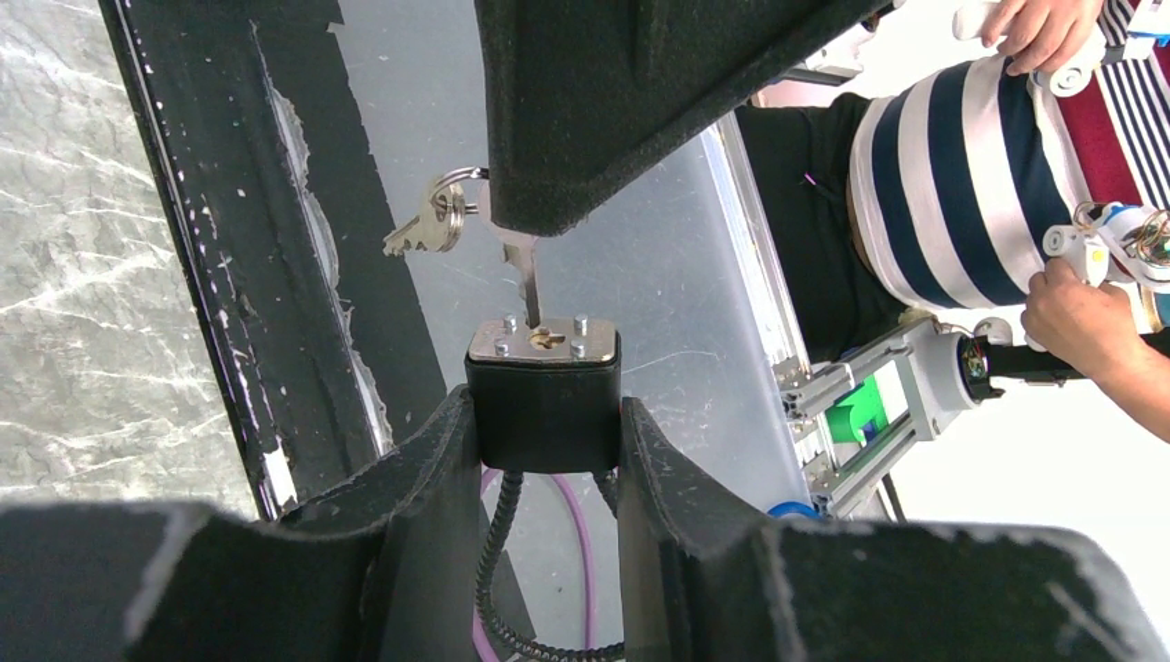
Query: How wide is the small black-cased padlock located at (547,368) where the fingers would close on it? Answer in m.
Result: The width across the small black-cased padlock located at (547,368) works out to 0.031 m.
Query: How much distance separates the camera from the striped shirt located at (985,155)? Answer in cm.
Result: From the lens, the striped shirt located at (985,155) is about 77.5 cm away.
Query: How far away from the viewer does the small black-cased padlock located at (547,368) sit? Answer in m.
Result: The small black-cased padlock located at (547,368) sits 0.121 m from the camera.
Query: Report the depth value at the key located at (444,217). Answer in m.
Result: Seen from the camera, the key located at (444,217) lies at a depth of 0.112 m.
